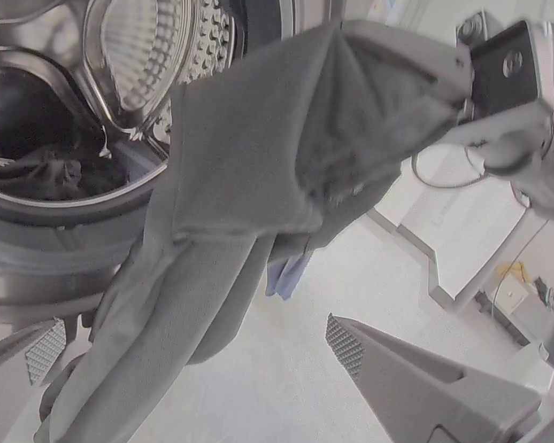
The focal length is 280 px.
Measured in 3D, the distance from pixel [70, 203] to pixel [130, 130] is 286 millimeters.
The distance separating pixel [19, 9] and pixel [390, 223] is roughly 2521 millimeters.
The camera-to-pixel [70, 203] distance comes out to 238 millimeters.
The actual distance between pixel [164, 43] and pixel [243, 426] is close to 654 millimeters.
